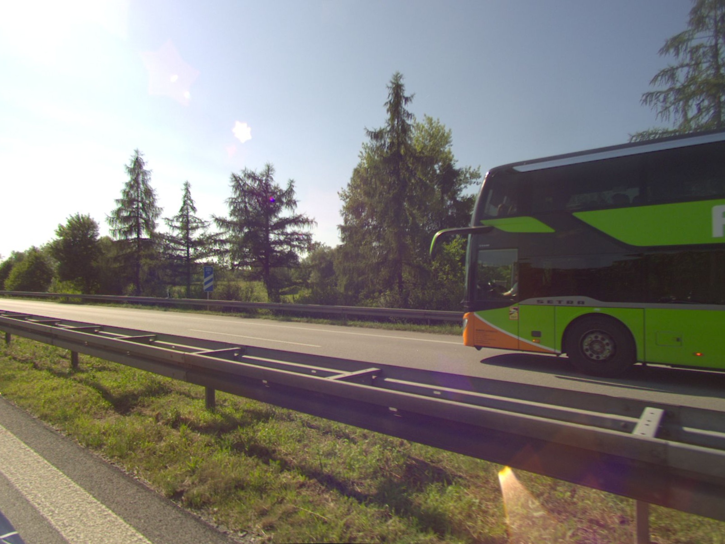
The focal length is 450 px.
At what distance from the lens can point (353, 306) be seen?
2303 cm

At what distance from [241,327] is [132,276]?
27.0 meters

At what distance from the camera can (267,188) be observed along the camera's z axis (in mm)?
27685

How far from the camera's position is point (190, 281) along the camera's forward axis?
3179cm

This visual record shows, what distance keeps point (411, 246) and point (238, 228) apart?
33.9 ft

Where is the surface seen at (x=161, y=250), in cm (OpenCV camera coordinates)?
(-1545, -159, 3372)

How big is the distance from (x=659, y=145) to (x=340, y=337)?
896 centimetres

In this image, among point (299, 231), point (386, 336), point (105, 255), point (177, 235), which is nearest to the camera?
point (386, 336)

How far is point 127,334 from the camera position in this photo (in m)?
12.9

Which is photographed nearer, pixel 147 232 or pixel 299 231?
pixel 299 231

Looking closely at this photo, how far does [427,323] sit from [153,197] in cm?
3059

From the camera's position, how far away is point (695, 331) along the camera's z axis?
286 inches

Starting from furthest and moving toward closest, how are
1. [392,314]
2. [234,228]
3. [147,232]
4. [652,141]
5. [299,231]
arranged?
[147,232] > [299,231] > [234,228] > [392,314] > [652,141]

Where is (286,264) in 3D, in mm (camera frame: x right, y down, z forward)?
(-4320, -440, 25425)

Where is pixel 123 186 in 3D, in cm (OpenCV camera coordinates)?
(-2125, -743, 3884)

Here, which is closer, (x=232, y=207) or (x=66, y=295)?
(x=232, y=207)

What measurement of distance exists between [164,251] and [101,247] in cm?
735

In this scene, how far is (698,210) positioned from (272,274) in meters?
21.3

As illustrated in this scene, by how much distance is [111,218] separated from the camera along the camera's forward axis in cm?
3795

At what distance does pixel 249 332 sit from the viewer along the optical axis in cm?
1422

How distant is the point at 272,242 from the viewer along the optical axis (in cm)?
2724

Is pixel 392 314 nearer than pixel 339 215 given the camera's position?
Yes

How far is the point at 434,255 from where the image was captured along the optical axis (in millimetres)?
21842
